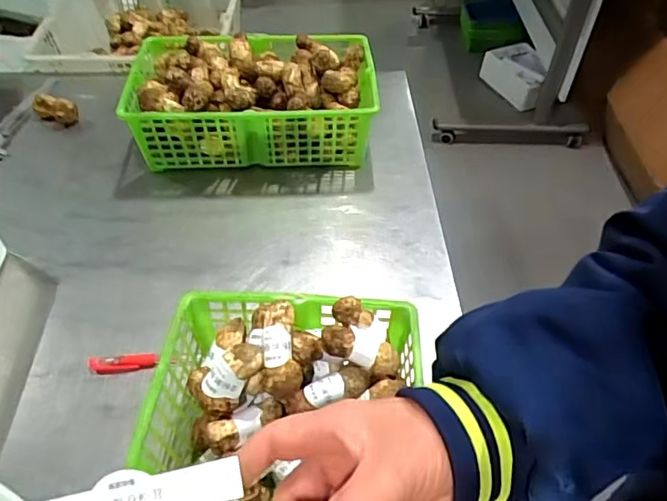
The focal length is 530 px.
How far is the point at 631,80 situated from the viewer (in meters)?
1.51

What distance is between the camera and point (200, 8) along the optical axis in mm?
1248

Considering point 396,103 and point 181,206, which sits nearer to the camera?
point 181,206

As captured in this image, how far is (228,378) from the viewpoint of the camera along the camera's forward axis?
0.43 metres

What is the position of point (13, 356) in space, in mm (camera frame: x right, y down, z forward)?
(-336, 112, 560)

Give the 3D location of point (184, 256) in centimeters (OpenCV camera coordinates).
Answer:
(-17.8, 0.8, 63.8)

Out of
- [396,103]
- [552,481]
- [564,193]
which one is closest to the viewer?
[552,481]

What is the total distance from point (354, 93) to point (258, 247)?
0.26 m

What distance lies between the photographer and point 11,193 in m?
0.71

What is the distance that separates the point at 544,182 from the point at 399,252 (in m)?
1.29

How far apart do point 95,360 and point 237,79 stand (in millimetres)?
387

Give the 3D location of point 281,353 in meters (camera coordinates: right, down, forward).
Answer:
(-0.043, 0.084, 0.435)

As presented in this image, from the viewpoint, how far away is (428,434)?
0.25 metres

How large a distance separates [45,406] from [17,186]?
0.35 metres

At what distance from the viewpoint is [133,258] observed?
2.083ft

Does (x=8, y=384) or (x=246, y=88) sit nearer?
(x=8, y=384)

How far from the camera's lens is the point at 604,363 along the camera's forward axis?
25.8cm

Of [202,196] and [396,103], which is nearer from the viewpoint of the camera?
[202,196]

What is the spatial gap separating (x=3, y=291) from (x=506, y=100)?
182.1 cm

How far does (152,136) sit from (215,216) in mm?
133

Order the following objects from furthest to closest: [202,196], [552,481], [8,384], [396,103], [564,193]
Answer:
[564,193]
[396,103]
[202,196]
[8,384]
[552,481]

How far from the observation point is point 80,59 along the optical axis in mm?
886

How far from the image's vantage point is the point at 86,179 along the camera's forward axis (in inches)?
28.66
